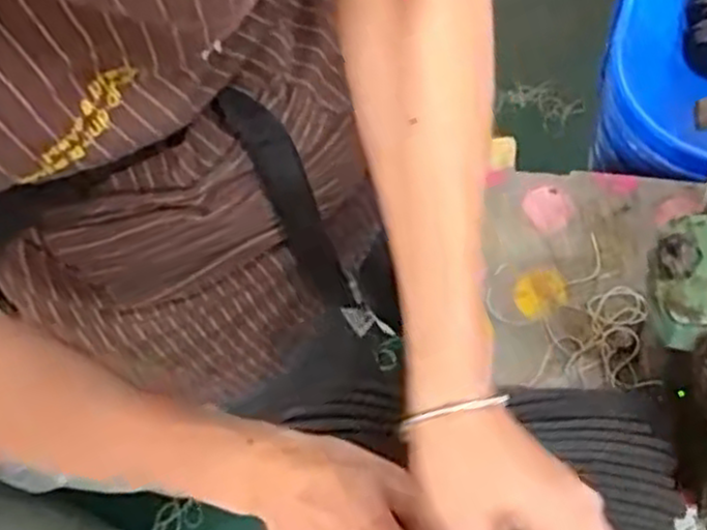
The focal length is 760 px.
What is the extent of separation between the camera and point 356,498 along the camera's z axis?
406 millimetres

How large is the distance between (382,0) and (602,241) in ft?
1.190

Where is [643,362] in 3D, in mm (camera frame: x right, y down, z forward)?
(238, 79, 588)

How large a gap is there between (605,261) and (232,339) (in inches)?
12.20

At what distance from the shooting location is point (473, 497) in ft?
1.061

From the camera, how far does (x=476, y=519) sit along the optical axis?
0.322 m

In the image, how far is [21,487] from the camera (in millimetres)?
1095

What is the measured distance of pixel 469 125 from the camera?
356mm

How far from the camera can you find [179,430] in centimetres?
41.1

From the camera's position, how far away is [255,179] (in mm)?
458

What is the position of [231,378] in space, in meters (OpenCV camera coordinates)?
(-0.088, 0.091, 0.625)

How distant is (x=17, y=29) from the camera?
273 millimetres

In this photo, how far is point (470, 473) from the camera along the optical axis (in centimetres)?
32.7

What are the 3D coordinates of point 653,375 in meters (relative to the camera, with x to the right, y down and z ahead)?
(0.245, 0.088, 0.580)
